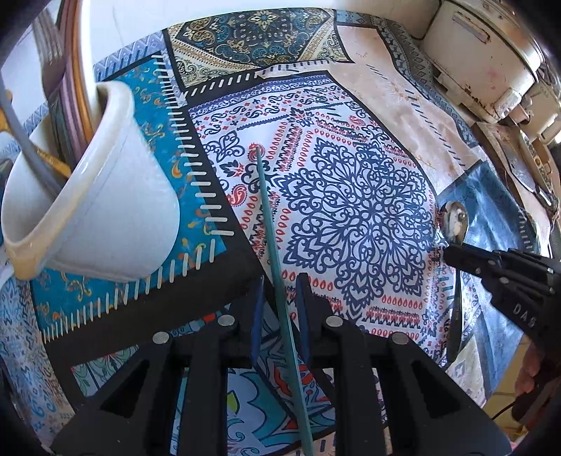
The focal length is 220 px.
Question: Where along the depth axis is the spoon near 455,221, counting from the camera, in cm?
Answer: 14.0 cm.

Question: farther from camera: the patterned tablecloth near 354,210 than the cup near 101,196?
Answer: Yes.

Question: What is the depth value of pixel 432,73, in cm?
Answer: 25.4 cm.

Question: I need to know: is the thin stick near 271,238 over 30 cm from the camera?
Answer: No.

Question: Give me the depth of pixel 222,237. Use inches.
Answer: 5.3 in.

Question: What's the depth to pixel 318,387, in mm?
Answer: 108 mm.

